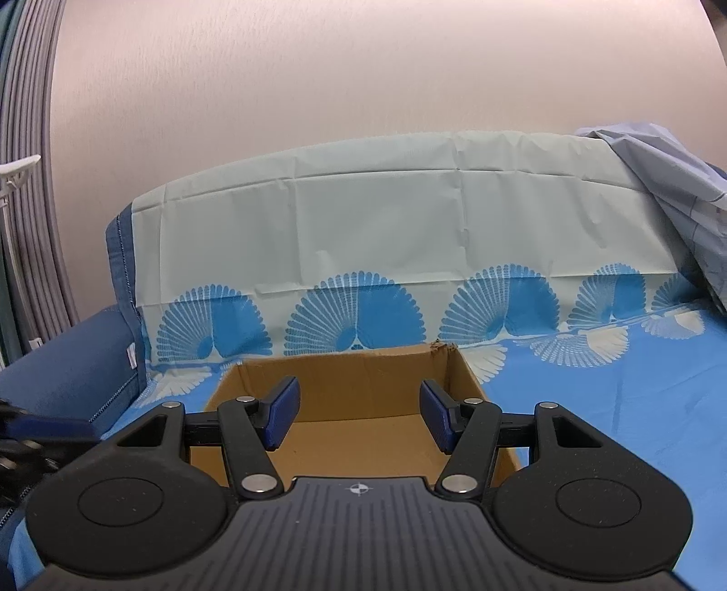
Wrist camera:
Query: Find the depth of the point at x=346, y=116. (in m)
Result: ~0.723 meters
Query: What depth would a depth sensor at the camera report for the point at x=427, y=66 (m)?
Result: ~0.682 meters
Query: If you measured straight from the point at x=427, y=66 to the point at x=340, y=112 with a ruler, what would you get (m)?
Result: ~0.255 meters
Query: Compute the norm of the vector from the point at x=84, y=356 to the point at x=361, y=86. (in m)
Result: ~0.843 meters
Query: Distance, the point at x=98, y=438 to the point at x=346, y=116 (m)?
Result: ~0.866 meters
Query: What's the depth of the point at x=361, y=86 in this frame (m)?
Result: ~0.700 meters
